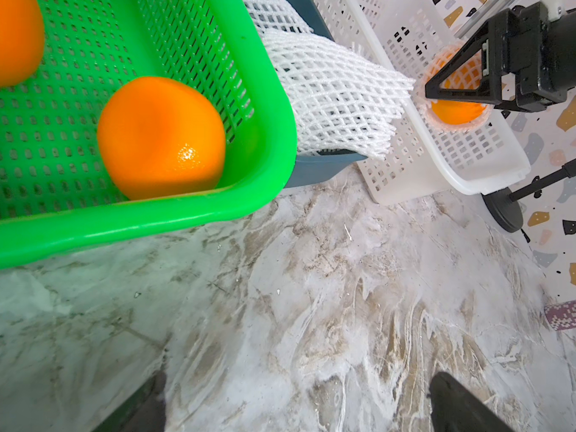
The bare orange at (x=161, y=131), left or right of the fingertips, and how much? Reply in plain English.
Just about 72 millimetres to the left.

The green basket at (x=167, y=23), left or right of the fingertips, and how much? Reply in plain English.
Just about 101 millimetres to the left.

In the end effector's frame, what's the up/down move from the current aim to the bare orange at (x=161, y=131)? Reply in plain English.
62 millimetres up in the tool frame.

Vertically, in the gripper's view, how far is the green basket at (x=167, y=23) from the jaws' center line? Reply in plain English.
I'd say 120 millimetres up.

